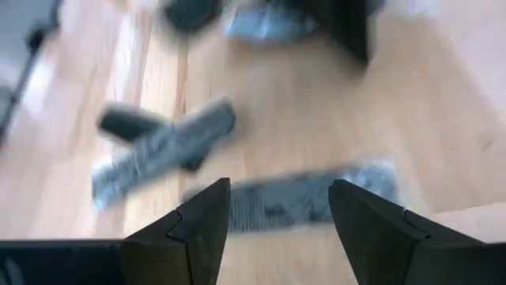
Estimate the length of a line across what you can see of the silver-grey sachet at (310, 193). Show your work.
Physical size ≈ 3.0 cm
Edges: (307, 172), (315, 223)
Apparent size = √((315 - 307)² + (223 - 172)²) = 52 px
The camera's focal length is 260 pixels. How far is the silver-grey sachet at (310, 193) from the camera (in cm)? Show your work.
Distance = focal length · physical size / apparent size = 260 · 3.0 / 52 = 15.0 cm
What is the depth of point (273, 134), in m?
0.178
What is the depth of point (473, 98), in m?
0.143
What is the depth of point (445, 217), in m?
0.123
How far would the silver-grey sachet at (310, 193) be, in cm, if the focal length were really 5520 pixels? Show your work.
Distance = focal length · physical size / apparent size = 5520 · 3.0 / 52 = 318.5 cm
